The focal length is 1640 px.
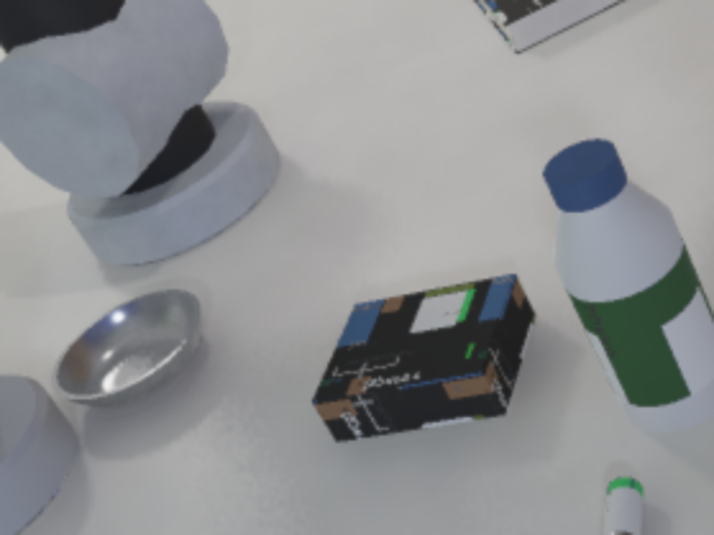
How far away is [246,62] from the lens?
1.172 metres

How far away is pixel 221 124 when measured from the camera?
101.5 cm

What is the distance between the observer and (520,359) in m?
0.744

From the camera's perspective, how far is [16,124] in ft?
3.165
